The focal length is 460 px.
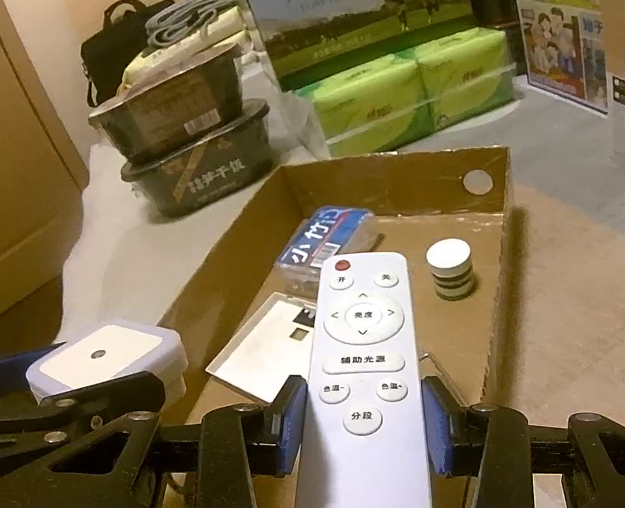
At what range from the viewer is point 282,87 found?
53.1 centimetres

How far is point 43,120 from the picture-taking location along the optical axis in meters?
1.468

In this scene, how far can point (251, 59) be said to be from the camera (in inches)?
23.32

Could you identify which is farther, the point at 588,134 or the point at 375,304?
the point at 588,134

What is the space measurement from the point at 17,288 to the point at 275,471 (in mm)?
2046

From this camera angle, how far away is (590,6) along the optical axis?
39.1 centimetres

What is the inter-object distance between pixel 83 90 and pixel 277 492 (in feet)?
5.340

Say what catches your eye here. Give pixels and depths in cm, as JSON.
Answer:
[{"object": "flat white card", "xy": [263, 349], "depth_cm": 34.5}, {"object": "white remote control", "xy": [362, 361], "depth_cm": 14.3}]

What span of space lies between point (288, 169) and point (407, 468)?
1.177ft

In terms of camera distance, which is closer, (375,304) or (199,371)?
(375,304)

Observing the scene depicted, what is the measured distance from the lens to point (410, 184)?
1.312 feet

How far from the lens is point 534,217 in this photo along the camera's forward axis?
1.200 ft

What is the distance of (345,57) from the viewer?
1.729 ft

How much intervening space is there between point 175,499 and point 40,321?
1.618 meters

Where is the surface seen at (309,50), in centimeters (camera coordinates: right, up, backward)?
(-0.7, 23.5, -51.3)

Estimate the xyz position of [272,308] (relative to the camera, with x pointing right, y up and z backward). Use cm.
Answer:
(-3.3, -4.4, -38.0)

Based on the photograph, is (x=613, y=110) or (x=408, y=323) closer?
(x=408, y=323)

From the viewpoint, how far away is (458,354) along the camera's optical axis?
28.6cm
